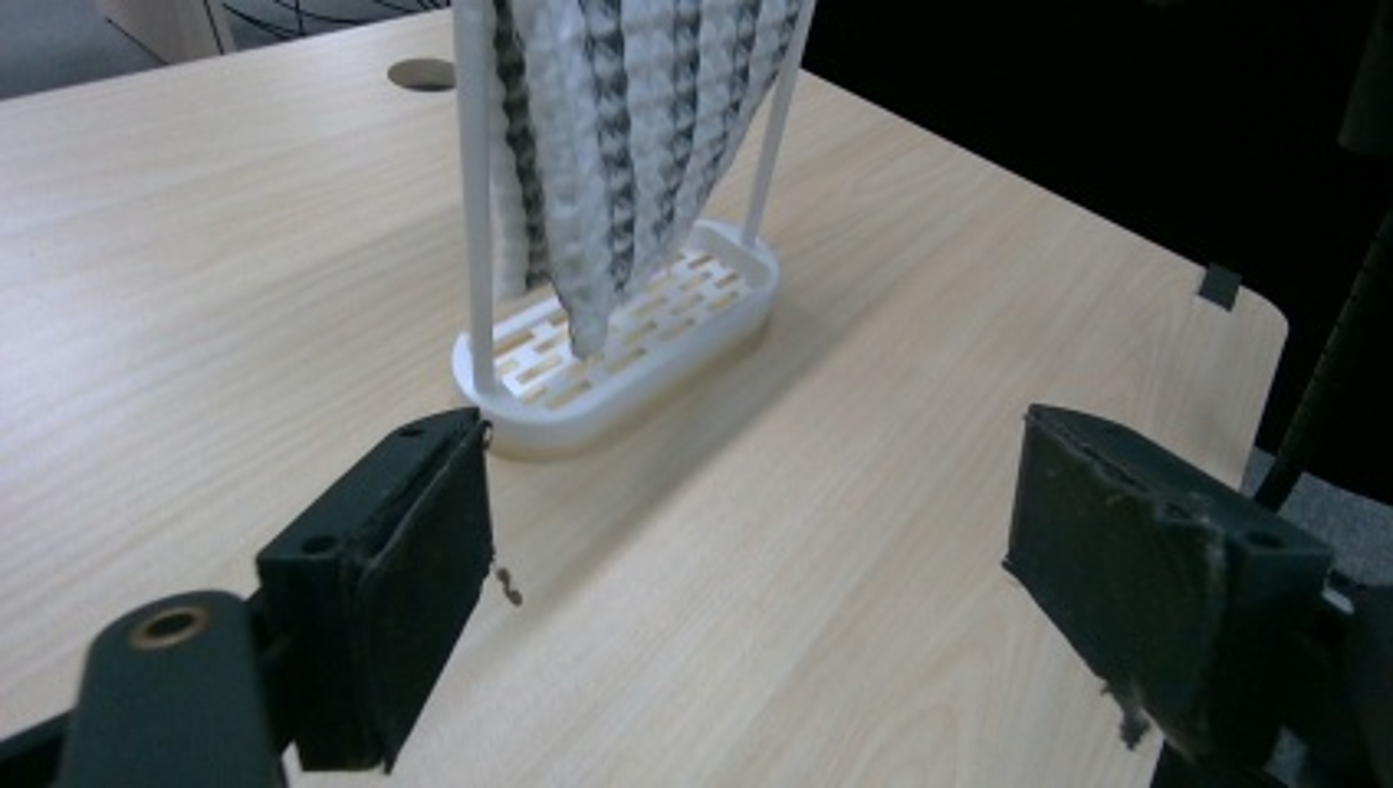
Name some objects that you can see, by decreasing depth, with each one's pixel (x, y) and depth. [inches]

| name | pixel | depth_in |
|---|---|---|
| white plastic rack | [520, 372] | 11.4 |
| gray white woven cloth | [616, 123] | 7.3 |

